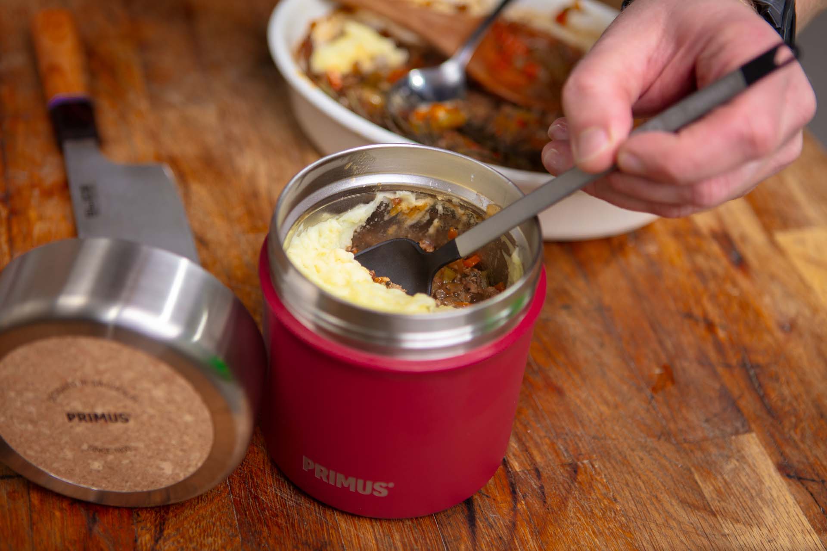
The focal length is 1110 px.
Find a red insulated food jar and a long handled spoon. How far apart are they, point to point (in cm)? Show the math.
Red insulated food jar: pixel (391, 365), depth ~ 37.7 cm
Long handled spoon: pixel (551, 193), depth ~ 38.9 cm
Offset in the image plane ~ 8.2 cm
Depth offset = 38.9 - 37.7 = 1.2 cm
Total distance = sqrt(offset in the image plane**2 + depth offset**2) = sqrt(8.2**2 + 1.2**2) = 8.3 cm
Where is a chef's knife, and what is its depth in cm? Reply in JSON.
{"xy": [87, 165], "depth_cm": 56.9}
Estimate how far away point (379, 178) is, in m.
0.45
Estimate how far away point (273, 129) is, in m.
0.63
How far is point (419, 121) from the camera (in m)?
0.62
